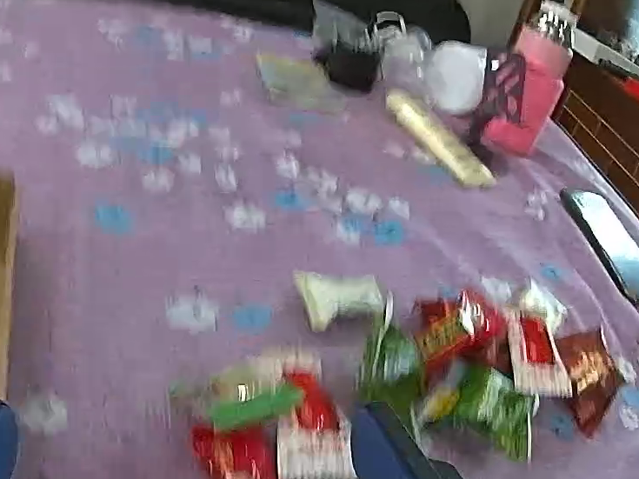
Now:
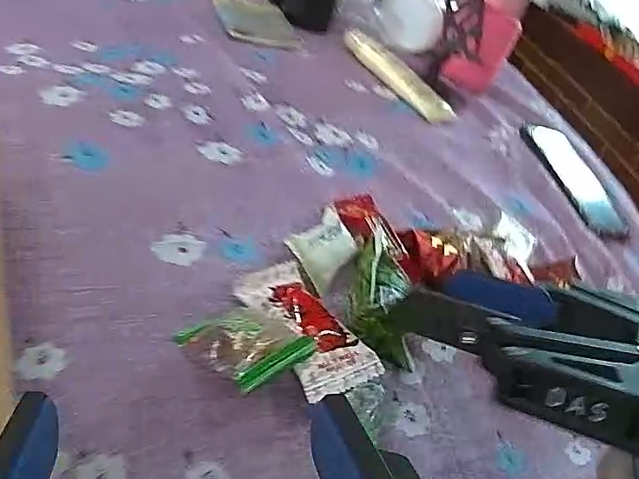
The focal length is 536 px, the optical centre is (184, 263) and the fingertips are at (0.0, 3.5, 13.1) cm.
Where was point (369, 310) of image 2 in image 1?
[372, 386]
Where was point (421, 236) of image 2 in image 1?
[447, 306]
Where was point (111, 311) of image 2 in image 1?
[119, 371]
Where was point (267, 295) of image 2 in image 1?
[274, 365]
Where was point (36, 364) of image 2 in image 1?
[41, 418]
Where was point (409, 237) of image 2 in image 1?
[434, 308]
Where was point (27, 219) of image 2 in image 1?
[47, 276]
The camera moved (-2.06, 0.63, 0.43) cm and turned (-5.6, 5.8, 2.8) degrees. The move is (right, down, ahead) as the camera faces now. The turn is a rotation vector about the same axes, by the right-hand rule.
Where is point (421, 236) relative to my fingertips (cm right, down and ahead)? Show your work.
In image 1: (447, 306)
Lens distortion: too large to triangulate
Depth ≈ 29.3 cm
Right of the camera ≈ 13.9 cm
Down from the camera ≈ -1.6 cm
From the fingertips = (right, down, depth) − fingertips = (13.9, -1.6, 29.3) − (0.0, 3.5, 13.1) = (13.9, -5.1, 16.2) cm
If I closed now, would that point be between the fingertips? no
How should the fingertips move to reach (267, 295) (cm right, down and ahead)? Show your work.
In image 1: (274, 365)
Lens distortion: small
Without the rotation = (274, 365) rotated by (5.6, -5.8, -2.8) degrees = (222, 308)
Parallax in x = 222 − 267 = -45 px
Pixels from centre = 222 − 184 = 38 px
Depth = (focal length × move right − pixels from centre × move ahead) ÷ parallax = (536 × (-2.06) − 38 × 0.43) ÷ (-45) = (-1104.16 − 16.34) ÷ (-45) = -1120.5 ÷ (-45) = 24.9 cm
Right of the camera = (x − centre x) × depth ÷ focal length = (267 − 184) × 24.9 ÷ 536 = 3.9 cm
Down from the camera = (y − centre y) × depth ÷ focal length = (295 − 263) × 24.9 ÷ 536 = 1.5 cm
From the fingertips = (right, down, depth) − fingertips = (3.9, 1.5, 24.9) − (0.0, 3.5, 13.1) = (3.9, -2.0, 11.8) cm
If I closed now, would that point be between the fingertips? no
